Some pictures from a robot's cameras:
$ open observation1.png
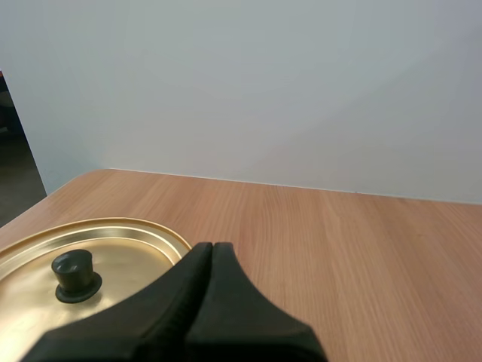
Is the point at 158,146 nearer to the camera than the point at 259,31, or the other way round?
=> point at 259,31
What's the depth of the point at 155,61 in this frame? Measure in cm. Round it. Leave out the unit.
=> 43
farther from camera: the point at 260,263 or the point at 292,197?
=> point at 292,197
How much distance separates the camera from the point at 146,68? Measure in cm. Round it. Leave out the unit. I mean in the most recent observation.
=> 44
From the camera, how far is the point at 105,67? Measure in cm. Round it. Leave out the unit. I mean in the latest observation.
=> 44
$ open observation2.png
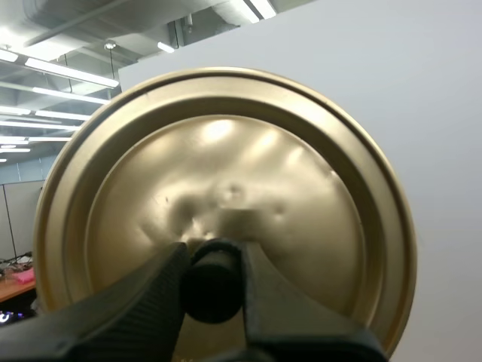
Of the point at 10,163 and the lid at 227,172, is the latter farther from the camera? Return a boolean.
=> False
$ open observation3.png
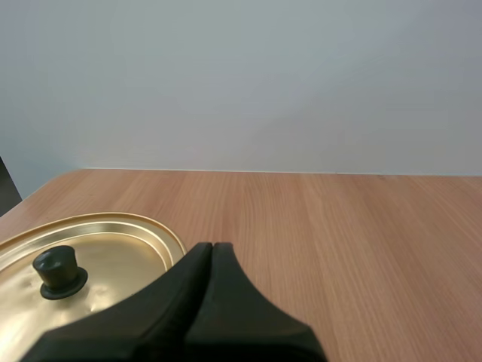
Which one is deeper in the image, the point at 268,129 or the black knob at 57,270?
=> point at 268,129
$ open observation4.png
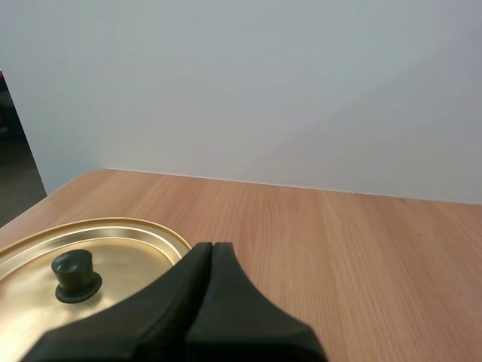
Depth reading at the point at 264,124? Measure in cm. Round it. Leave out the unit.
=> 45
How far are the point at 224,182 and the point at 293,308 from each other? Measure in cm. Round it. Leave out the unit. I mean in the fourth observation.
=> 26
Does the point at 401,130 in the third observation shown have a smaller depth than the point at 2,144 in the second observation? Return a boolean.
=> True
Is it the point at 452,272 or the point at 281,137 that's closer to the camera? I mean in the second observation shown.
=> point at 281,137
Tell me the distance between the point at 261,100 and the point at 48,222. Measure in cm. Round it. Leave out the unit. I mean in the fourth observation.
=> 34
